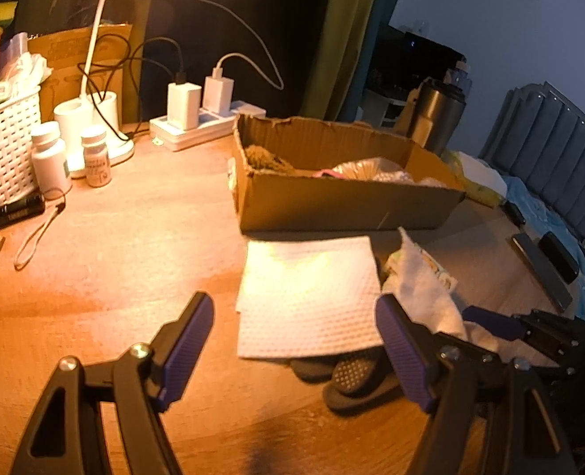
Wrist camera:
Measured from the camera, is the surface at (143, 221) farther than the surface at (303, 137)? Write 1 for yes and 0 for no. 0
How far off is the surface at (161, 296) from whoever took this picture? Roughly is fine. 17 centimeters
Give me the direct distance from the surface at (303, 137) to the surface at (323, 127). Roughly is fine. 3 centimeters
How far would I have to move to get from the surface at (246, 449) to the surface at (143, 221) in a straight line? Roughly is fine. 20 centimeters
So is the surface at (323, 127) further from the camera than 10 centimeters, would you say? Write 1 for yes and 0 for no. 1
